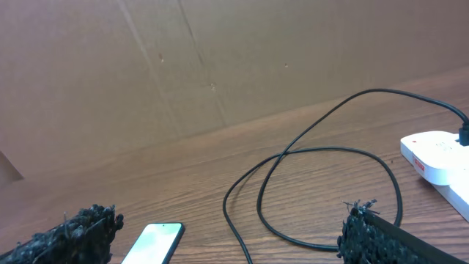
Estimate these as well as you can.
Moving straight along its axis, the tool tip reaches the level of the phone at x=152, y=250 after 16.5 centimeters.
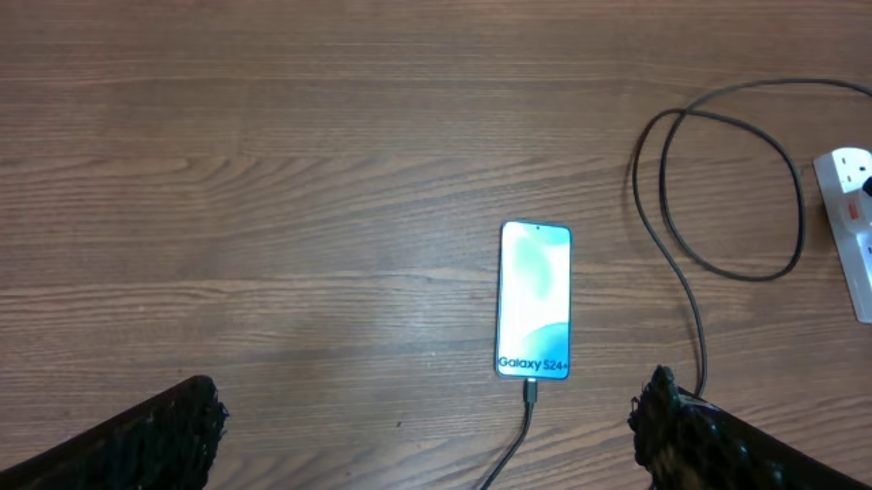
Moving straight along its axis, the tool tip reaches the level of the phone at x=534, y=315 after 30.2 centimeters.
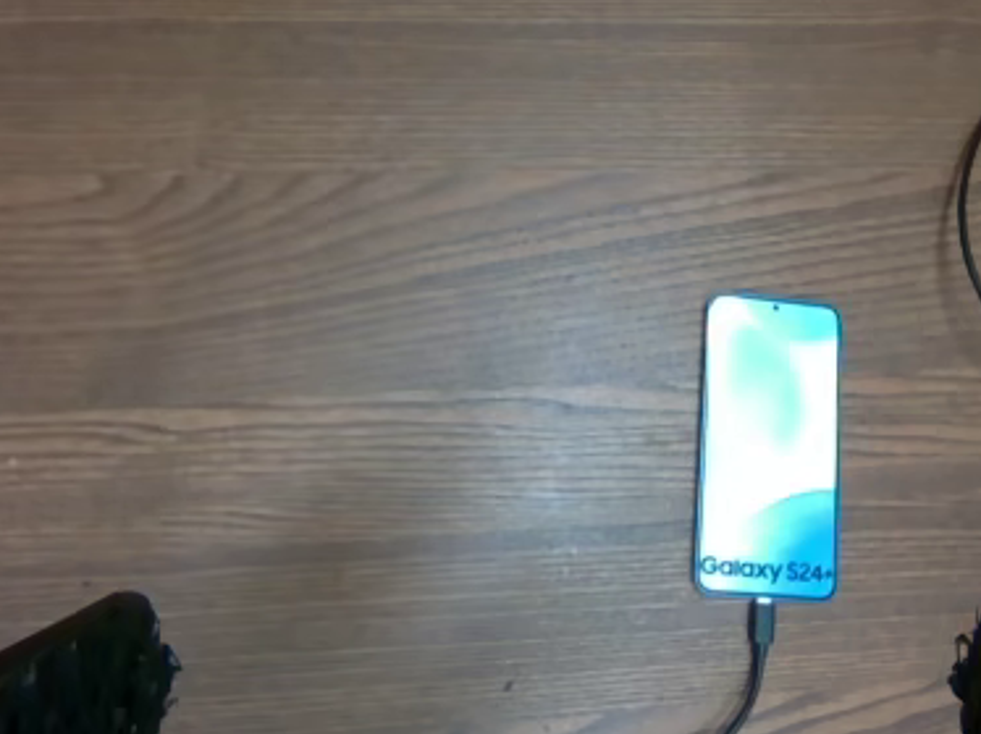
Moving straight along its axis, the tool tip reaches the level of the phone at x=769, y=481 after 30.0 centimeters.
